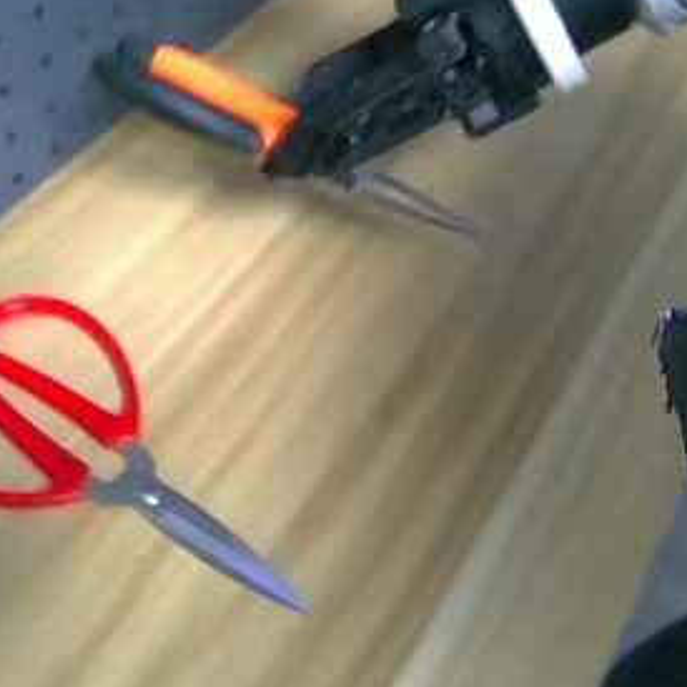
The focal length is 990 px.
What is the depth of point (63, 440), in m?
0.337
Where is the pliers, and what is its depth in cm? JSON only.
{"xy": [186, 89], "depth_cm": 40.1}
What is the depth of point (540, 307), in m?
0.395
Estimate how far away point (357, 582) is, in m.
0.313
